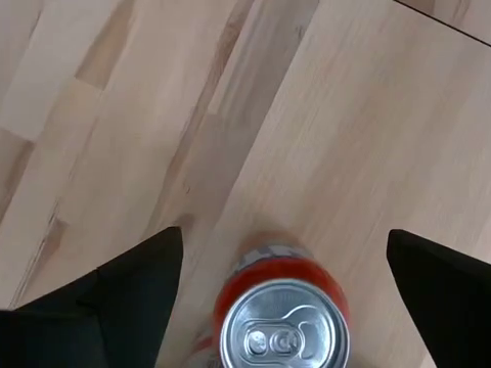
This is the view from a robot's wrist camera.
**In the wrist view, how should the gripper be shifted to sit in line with the lid? In inches, please. Answer in a sentence.**
That's 0 in left and 2 in down.

